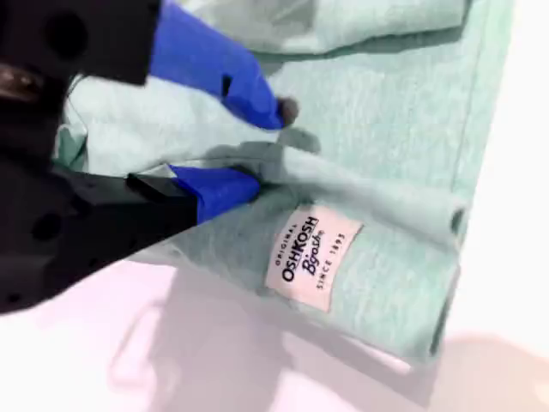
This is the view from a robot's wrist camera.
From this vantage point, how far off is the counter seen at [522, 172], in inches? About 3.3 in from the camera.
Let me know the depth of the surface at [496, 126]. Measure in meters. I'd say 0.088 m.
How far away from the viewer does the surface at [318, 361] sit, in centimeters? 10.6 cm from the camera.
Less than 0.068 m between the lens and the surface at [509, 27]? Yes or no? No.
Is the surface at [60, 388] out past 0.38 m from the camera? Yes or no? No.
